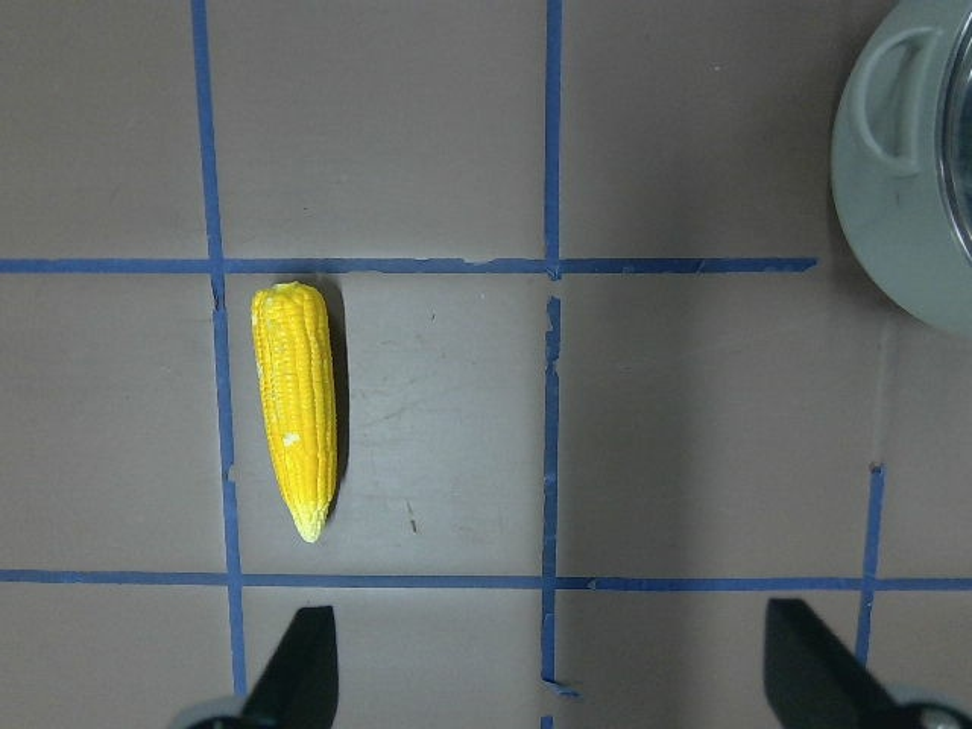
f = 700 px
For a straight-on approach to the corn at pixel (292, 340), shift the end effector 6 in to the left and 2 in up.
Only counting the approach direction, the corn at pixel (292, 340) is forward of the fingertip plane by 12 in.
